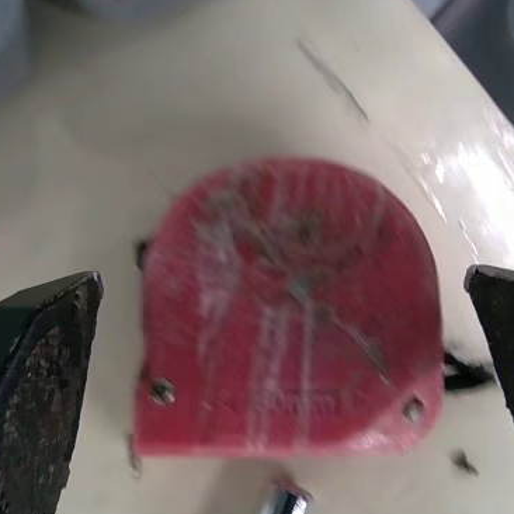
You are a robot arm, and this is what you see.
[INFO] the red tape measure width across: 2.0 in
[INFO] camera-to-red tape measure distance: 3.8 in
